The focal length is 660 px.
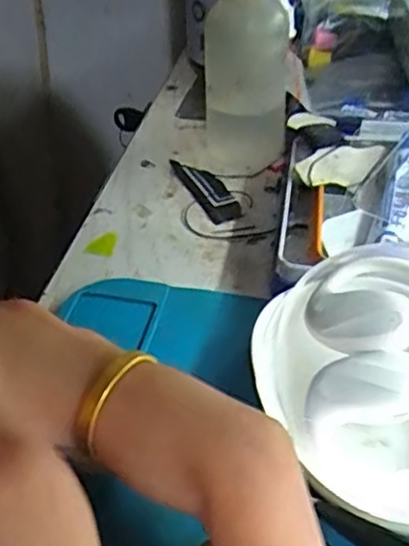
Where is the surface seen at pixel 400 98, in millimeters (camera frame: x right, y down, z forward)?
(88, -78, 298)

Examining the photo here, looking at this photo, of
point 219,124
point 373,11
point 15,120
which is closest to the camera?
point 219,124

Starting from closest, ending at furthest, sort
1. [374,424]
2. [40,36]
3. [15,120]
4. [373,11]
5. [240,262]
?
[374,424]
[240,262]
[373,11]
[40,36]
[15,120]

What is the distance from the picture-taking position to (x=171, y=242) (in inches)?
10.19

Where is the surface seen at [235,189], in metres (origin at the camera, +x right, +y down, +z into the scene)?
(0.014, -0.036, 0.287)

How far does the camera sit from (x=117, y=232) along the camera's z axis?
0.874 feet

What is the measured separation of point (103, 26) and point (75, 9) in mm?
36

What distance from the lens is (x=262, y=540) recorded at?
10.0 centimetres

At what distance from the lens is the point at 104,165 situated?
2.301ft

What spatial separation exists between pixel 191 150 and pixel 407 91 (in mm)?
102

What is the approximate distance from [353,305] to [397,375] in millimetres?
26

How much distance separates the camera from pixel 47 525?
74 mm

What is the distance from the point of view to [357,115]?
0.290 metres

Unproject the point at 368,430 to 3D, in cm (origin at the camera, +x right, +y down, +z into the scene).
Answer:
(4.3, 4.2, 17.5)

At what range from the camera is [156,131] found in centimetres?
34.2

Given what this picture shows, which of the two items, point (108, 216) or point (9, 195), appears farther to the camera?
point (9, 195)

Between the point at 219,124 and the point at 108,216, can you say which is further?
the point at 219,124

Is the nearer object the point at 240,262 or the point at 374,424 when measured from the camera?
the point at 374,424

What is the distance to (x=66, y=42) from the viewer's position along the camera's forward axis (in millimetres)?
634

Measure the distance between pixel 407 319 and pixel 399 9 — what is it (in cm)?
22.4

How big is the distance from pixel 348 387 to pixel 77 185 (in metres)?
0.597

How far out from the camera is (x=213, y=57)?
0.942ft

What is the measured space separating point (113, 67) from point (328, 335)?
19.27 inches
